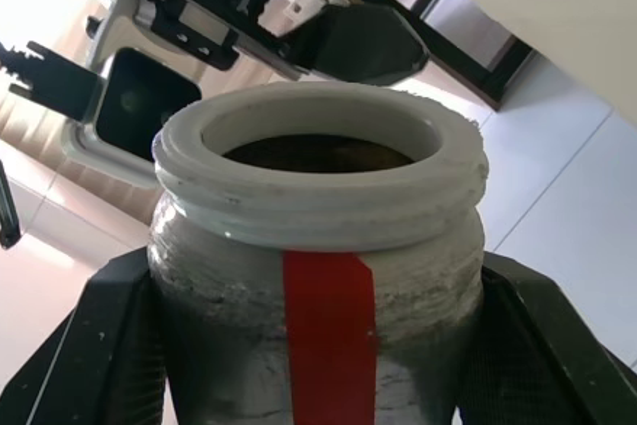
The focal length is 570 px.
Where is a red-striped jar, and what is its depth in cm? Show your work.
Location: (318, 399)
Endpoints: (163, 320), (472, 320)
Size in the image = 472 − 163 = 309 px
Real size ≈ 4.1 cm
Distance from the camera = focal length × real size / size in the image = 570 × 4.1 / 309 = 7.6 cm
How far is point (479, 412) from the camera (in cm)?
8.3
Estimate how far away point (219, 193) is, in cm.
6.6
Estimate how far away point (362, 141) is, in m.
0.086
